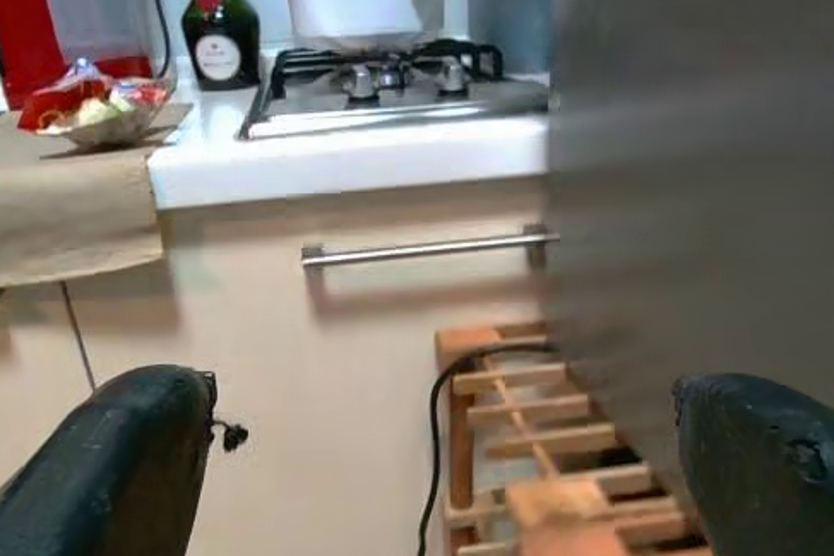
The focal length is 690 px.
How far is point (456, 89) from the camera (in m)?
0.582
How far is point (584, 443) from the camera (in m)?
0.440
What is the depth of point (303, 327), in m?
0.567
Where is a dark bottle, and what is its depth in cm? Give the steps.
Pixel: (218, 21)
Opposite edges: (189, 5), (250, 5)
Size in the image = 250 - 189 = 61 px
True size ≈ 7.6 cm
Depth = focal length × true size / size in the image = 690 × 7.6 / 61 = 86.0 cm
